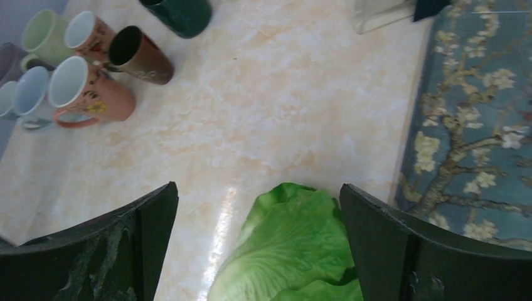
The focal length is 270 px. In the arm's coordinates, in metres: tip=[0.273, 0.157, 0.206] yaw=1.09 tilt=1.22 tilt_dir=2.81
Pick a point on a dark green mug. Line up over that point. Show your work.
Dark green mug: at (185, 15)
Going straight down, the gripper lands at: (305, 211)
Offset right in the image ≈ -0.183 m
Offset up in the image ≈ 0.310 m
Image right, in the arm's axes = (cos(yaw), sin(yaw)) = (cos(1.09), sin(1.09)) = (0.462, 0.887)
Image up, in the arm's axes = (-sin(yaw), cos(yaw)) = (-0.887, 0.462)
Move = offset right * image right + offset up * image up = -0.183 * (0.462, 0.887) + 0.310 * (-0.887, 0.462) = (-0.360, -0.019) m
New position = tip + move = (0.273, 0.157) + (-0.360, -0.019) = (-0.087, 0.138) m
Length of the move = sqrt((-0.360)^2 + (-0.019)^2) = 0.361 m
Lined up to begin with (within 0.02 m)? 0.361 >= 0.02, so no
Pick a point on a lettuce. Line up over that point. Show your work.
Lettuce: at (290, 254)
Going straight down, the gripper lands at: (305, 211)
Offset right in the image ≈ -0.012 m
Offset up in the image ≈ -0.037 m
Image right, in the arm's axes = (cos(yaw), sin(yaw)) = (cos(1.09), sin(1.09)) = (0.462, 0.887)
Image up, in the arm's axes = (-sin(yaw), cos(yaw)) = (-0.887, 0.462)
Move = offset right * image right + offset up * image up = -0.012 * (0.462, 0.887) + (-0.037) * (-0.887, 0.462) = (0.027, -0.028) m
New position = tip + move = (0.273, 0.157) + (0.027, -0.028) = (0.300, 0.129) m
Length of the move = sqrt(0.027^2 + (-0.028)^2) = 0.039 m
Lined up to begin with (within 0.02 m)? 0.039 >= 0.02, so no
